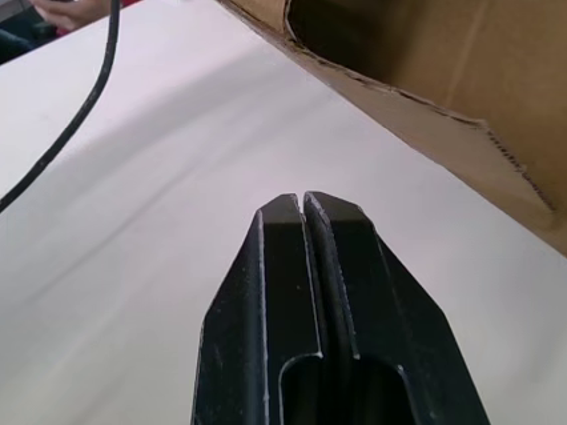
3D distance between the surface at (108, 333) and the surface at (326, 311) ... 8.9 inches
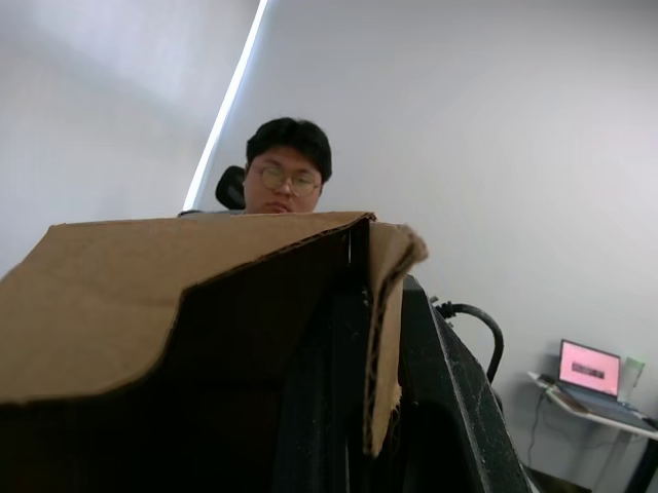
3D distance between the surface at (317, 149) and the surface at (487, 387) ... 33.7 inches
